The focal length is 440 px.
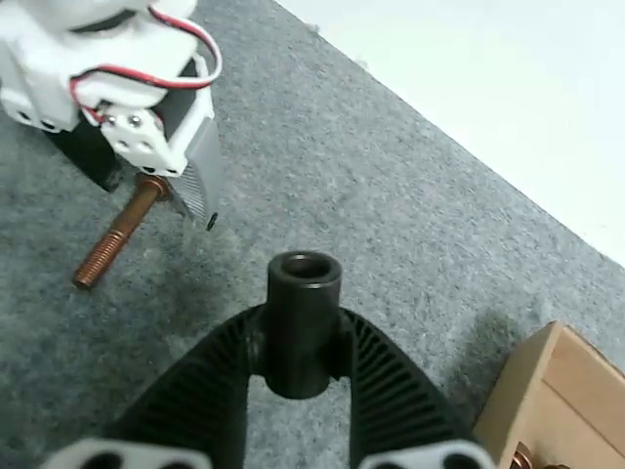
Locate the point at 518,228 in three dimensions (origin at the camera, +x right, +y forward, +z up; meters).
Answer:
(0.170, 0.387, 0.006)

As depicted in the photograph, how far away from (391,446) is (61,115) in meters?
0.15

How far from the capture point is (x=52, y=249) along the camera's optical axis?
0.20 meters

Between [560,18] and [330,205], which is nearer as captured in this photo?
[330,205]

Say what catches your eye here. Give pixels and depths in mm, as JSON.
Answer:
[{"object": "black sleeve", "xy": [304, 304], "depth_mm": 110}, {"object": "box", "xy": [557, 392], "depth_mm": 274}, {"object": "bolt", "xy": [118, 235], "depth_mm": 206}]

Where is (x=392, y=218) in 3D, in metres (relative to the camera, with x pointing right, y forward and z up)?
(0.049, 0.318, 0.012)

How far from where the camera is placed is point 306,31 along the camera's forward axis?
44.5cm

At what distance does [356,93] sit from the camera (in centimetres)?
41.2

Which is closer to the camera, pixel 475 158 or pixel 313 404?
pixel 313 404

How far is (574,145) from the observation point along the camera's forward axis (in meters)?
0.39

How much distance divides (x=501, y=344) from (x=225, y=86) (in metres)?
0.27

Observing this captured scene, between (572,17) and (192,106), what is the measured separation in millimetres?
327

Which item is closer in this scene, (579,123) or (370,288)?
(370,288)

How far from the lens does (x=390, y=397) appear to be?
3.58 inches

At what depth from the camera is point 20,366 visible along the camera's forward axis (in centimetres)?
16.3

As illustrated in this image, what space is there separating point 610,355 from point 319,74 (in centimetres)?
33.0

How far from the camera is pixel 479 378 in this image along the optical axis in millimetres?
259

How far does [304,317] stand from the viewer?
111 mm
